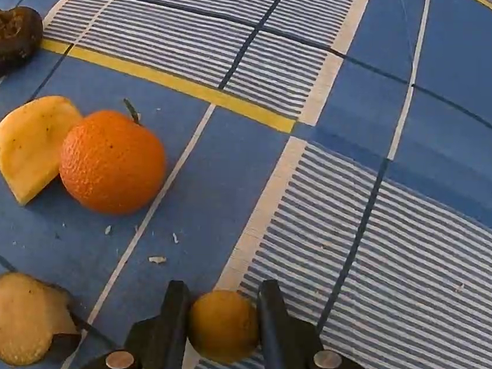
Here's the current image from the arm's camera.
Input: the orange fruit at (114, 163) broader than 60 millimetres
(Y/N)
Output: N.
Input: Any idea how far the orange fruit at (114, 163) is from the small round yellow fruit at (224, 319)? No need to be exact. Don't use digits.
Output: Sixty-one millimetres.
